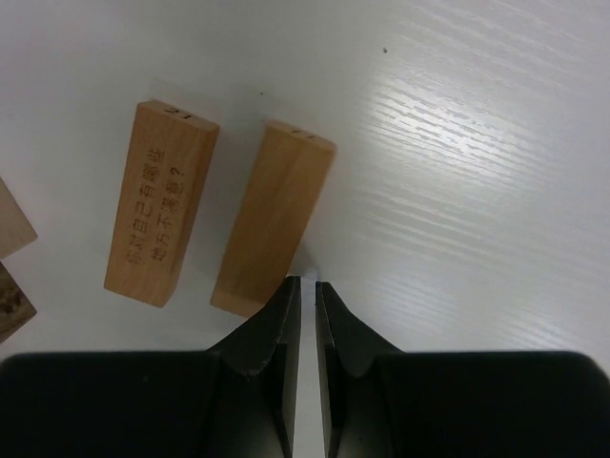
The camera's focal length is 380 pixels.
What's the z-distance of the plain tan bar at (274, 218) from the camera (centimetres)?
About 13.3 cm from the camera.
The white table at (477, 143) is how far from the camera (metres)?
0.132 m from the camera.
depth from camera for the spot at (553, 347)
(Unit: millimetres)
About 165 mm from the camera.
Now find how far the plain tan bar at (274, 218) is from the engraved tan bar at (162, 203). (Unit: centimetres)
~4.0 cm
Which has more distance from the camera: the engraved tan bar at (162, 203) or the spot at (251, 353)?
That's the engraved tan bar at (162, 203).
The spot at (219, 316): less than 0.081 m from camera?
no
